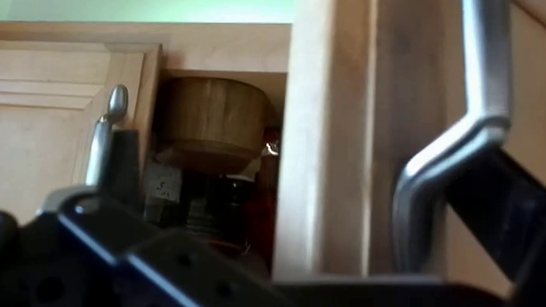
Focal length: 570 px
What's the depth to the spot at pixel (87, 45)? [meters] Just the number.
0.441
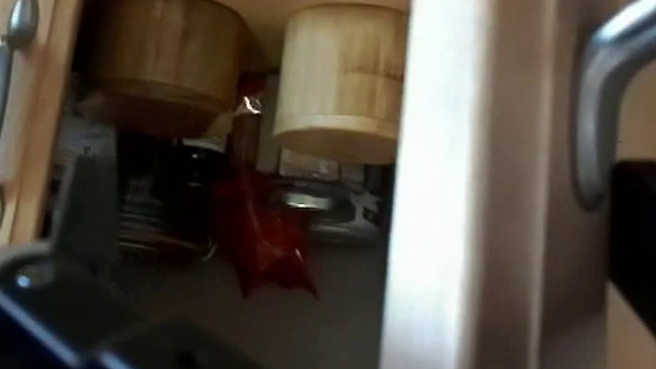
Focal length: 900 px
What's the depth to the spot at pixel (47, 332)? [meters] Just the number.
0.102
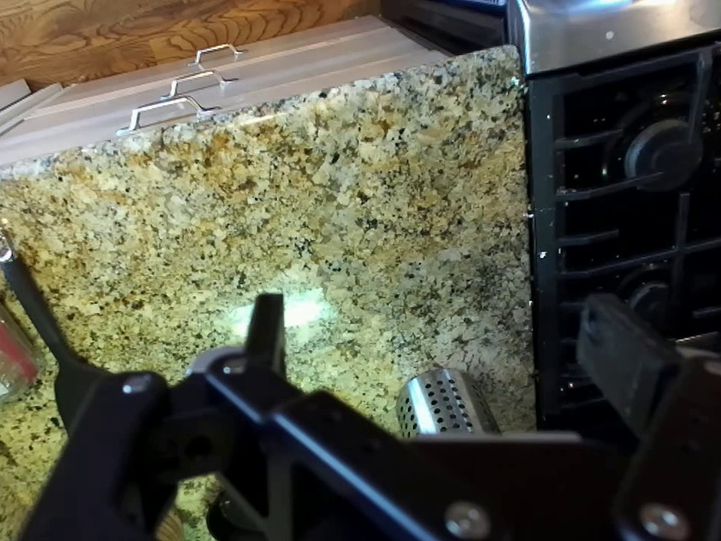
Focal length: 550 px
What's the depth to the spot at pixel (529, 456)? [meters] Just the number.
0.094
